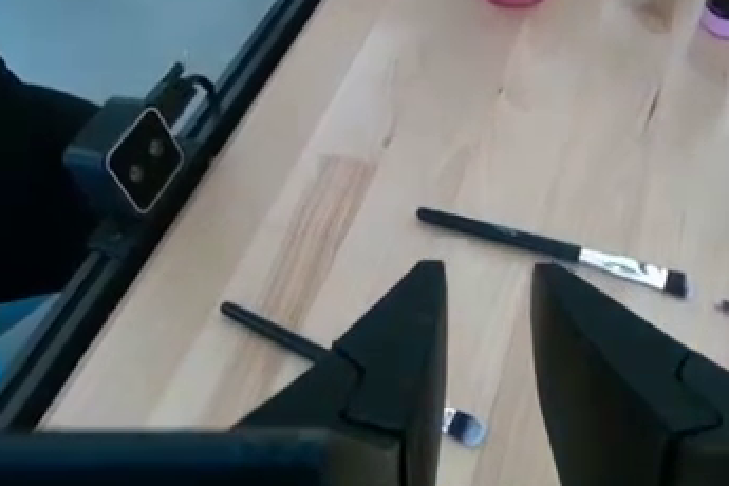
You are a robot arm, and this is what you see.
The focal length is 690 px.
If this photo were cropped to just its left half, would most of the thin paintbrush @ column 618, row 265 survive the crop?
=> no
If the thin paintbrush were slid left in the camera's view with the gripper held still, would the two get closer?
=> yes
